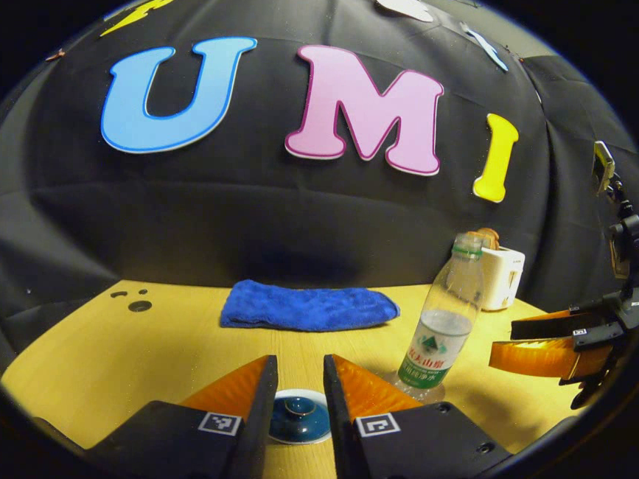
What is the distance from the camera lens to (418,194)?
0.521 meters

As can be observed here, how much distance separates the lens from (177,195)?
0.405 metres

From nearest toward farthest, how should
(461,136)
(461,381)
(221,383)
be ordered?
(221,383) → (461,381) → (461,136)

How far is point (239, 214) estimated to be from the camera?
455 mm

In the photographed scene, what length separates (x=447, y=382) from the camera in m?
0.243

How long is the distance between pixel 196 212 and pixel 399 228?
0.454m

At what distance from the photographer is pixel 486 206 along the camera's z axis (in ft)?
1.904

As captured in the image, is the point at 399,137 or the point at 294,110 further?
the point at 399,137

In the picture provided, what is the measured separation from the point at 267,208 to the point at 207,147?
0.182 meters

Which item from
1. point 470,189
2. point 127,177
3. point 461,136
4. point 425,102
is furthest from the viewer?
point 470,189

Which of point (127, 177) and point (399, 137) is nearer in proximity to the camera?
point (127, 177)

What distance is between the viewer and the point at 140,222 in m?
0.408

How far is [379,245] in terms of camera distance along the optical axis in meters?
0.559

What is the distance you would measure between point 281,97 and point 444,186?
17.16 inches

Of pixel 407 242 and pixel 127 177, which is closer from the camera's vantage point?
pixel 127 177

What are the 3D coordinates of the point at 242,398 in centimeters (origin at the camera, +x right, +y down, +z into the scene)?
(-3.4, 8.3, 8.2)

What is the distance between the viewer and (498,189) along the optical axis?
0.556 meters

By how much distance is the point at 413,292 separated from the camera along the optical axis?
604mm

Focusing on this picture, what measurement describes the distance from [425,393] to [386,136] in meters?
0.517

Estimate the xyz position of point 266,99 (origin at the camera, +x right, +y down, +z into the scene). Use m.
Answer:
(-0.093, -0.304, 0.370)

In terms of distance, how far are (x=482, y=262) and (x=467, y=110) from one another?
1.487 feet

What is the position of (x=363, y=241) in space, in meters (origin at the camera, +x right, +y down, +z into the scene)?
(0.102, 0.004, 0.545)

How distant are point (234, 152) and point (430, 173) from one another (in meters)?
0.430
